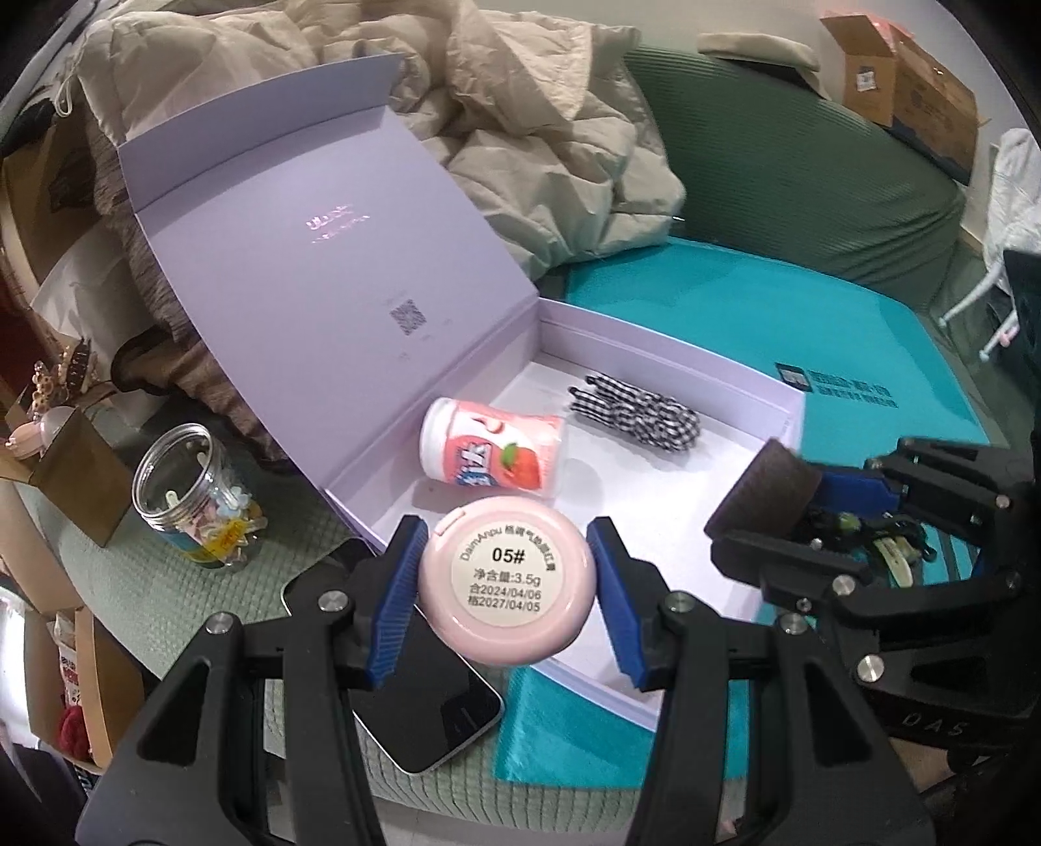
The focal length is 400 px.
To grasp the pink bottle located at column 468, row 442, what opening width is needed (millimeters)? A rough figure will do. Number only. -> 46
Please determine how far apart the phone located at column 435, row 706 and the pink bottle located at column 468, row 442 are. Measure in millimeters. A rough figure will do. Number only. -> 151
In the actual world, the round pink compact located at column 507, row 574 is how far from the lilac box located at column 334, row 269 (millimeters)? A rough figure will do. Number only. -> 210
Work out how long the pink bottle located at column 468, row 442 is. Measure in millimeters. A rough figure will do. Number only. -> 83
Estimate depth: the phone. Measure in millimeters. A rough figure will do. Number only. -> 167
